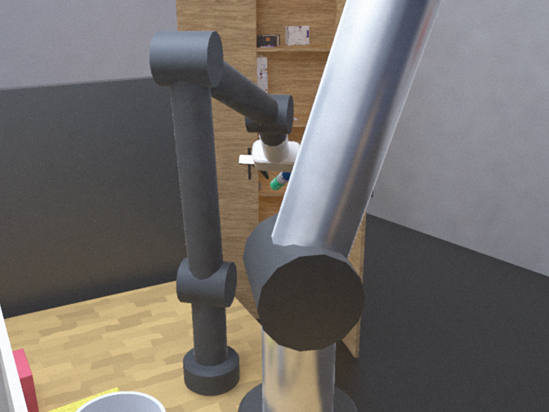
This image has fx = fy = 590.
[INFO] farther of the battery @ x=280, y=181 and the point at x=335, y=168: The battery @ x=280, y=181.
[INFO] line length the point at x=267, y=167 to the point at x=302, y=105: 144 centimeters.
[INFO] farther from viewpoint the point at x=189, y=355 vs the point at x=235, y=324: The point at x=235, y=324.
